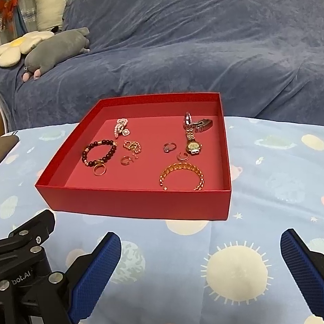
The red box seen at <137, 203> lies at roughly 225 mm from the camera.
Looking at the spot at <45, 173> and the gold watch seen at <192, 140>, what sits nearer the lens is the spot at <45, 173>.
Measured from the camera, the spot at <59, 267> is 205 mm away.
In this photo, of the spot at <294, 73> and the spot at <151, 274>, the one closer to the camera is the spot at <151, 274>.
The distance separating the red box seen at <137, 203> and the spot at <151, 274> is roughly 76 mm.
